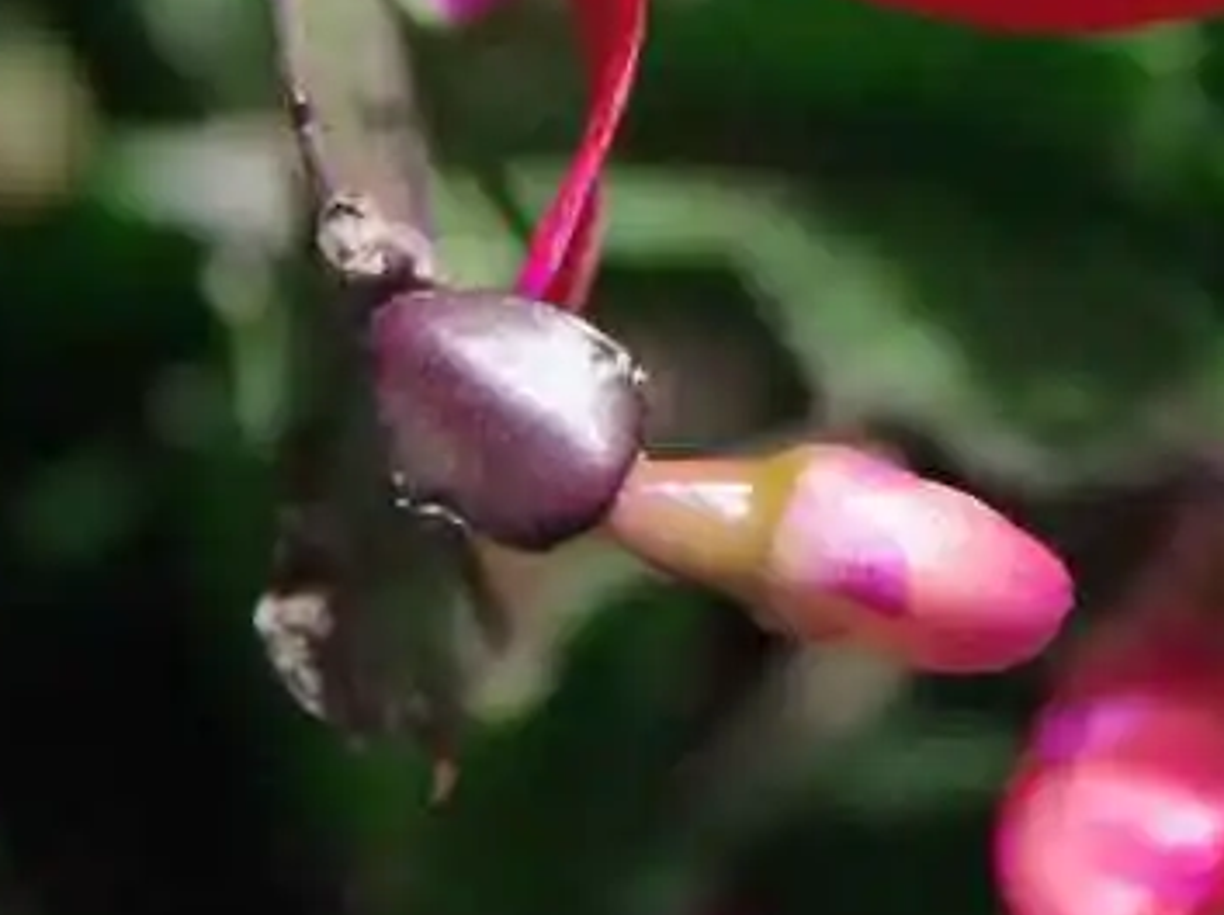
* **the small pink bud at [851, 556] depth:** 127 millimetres
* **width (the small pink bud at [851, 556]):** 5 millimetres
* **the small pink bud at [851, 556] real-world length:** 11 millimetres
